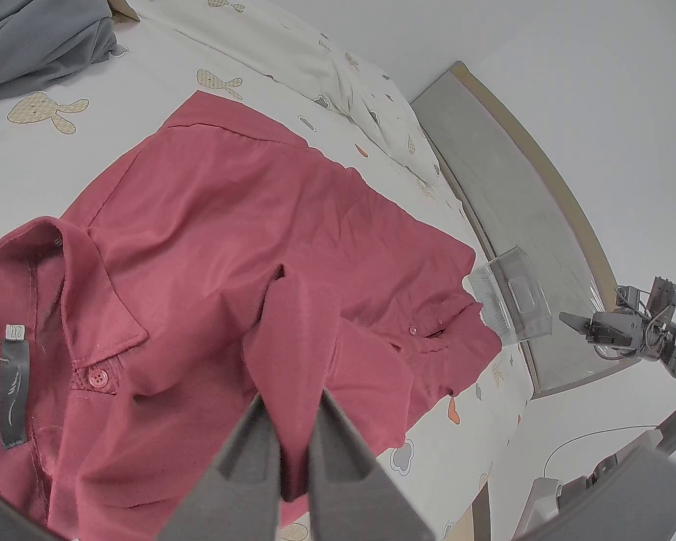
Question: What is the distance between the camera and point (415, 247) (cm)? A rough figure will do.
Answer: Around 42 cm.

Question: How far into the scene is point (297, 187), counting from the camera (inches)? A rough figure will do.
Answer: Its depth is about 10 in.

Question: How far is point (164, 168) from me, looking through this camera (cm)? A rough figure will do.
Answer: Maybe 16 cm.

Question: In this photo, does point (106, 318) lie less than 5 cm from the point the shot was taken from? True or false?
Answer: false

